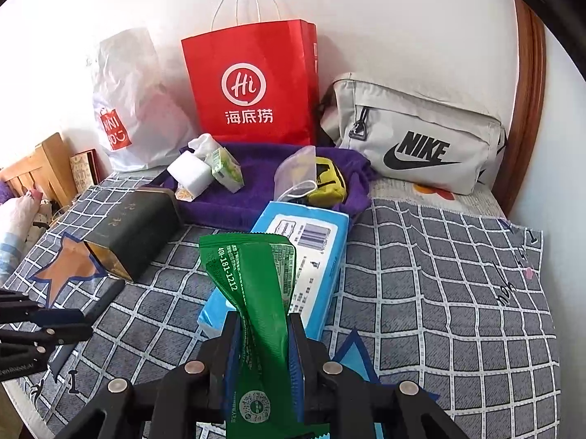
[request] What depth does the camera see the white block at (191,174) at?
[A] 36.6 cm
[B] 17.3 cm
[C] 77.4 cm
[reply] [A] 36.6 cm
[request] How wide does the hand have to open to take the white block at (191,174)?
[A] 11.2 cm
[B] 5.4 cm
[reply] [B] 5.4 cm
[request] Which one is less deep in the scene, the green foil sachet at (258,305) or the purple towel at (258,182)?
[A] the purple towel
[B] the green foil sachet
[reply] [B] the green foil sachet
[request] Straight-line distance, the green foil sachet at (258,305) to the purple towel at (258,182)?
[A] 16.4 cm
[B] 32.3 cm
[reply] [B] 32.3 cm
